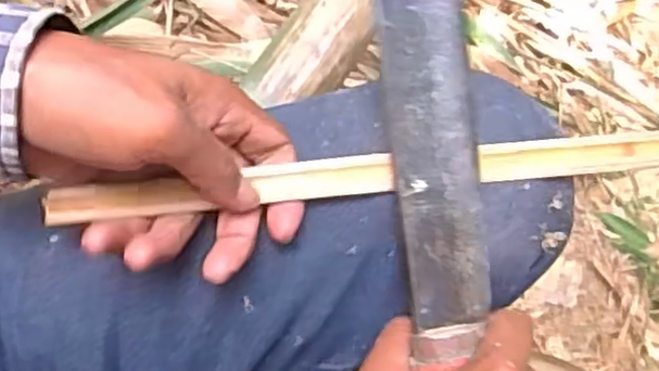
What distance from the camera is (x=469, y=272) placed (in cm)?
33.6

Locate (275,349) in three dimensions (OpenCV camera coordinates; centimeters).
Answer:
(-2.6, 8.0, 36.7)

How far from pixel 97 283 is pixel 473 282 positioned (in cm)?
17.3

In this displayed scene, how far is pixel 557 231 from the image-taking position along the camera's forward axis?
361mm

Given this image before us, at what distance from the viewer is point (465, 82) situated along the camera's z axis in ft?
1.13

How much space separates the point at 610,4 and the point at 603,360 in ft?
3.99

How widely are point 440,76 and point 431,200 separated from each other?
0.06 meters

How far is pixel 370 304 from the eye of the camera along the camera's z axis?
0.36m

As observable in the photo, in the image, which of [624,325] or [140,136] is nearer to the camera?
[140,136]

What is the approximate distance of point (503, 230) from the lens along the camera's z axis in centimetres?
34.7

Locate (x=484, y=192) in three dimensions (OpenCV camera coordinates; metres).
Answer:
(0.072, 0.003, 0.346)

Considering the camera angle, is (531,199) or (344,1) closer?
(531,199)

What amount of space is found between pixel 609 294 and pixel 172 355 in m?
1.01

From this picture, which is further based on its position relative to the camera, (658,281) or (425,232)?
(658,281)

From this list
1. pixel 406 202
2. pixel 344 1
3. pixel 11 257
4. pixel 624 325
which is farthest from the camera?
pixel 624 325

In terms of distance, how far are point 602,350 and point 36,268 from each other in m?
0.90

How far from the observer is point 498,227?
0.35 meters

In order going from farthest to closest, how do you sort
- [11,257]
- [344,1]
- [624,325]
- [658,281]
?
1. [658,281]
2. [624,325]
3. [344,1]
4. [11,257]

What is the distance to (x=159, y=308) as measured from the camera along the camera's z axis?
1.161 ft

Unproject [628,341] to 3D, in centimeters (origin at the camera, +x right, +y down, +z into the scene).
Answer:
(47.2, 24.6, 117.9)

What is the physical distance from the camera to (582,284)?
1.15 meters

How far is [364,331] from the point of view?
37.5cm

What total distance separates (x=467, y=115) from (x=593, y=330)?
84.1 cm
